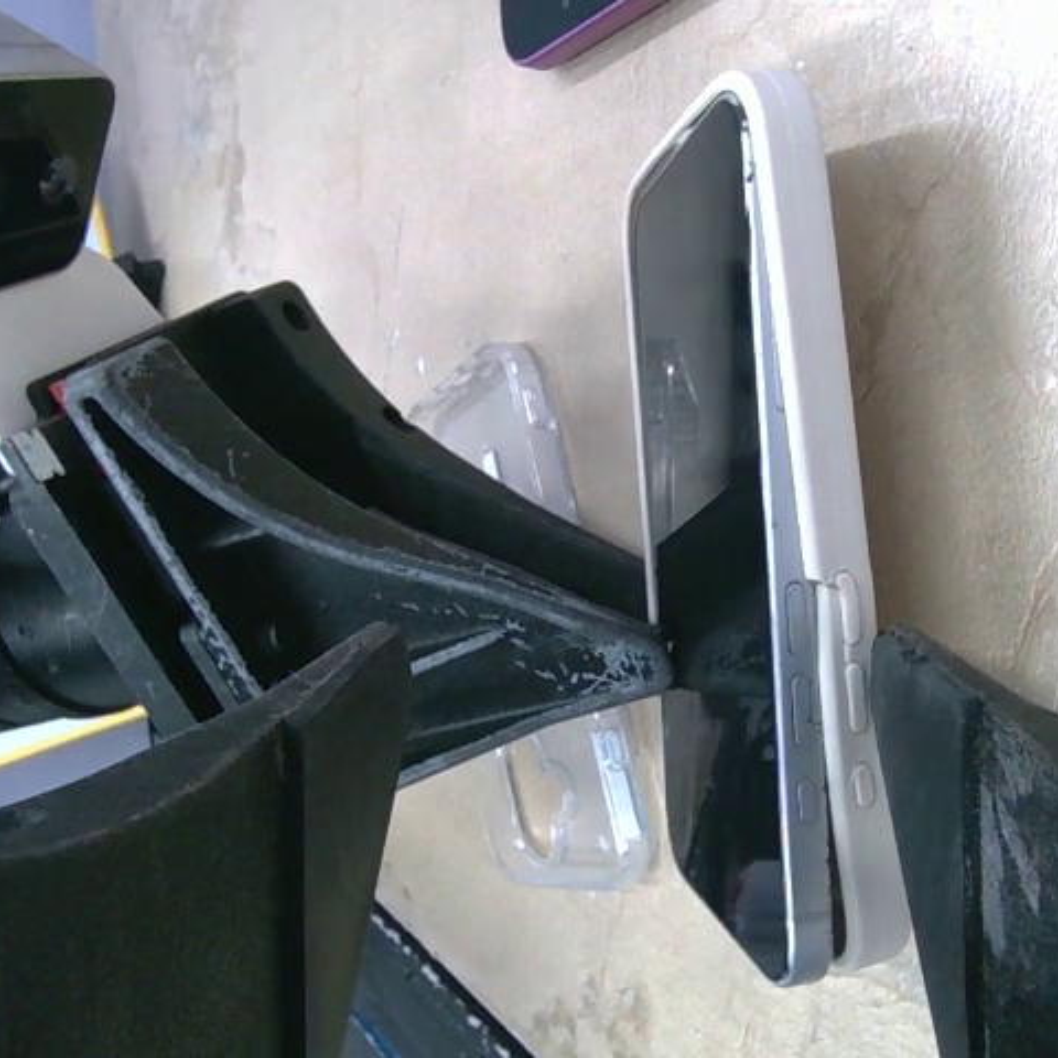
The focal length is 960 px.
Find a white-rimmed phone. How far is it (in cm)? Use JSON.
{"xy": [757, 545], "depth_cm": 15.7}
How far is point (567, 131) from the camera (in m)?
0.24
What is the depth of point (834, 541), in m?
0.14
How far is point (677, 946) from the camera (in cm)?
24.7
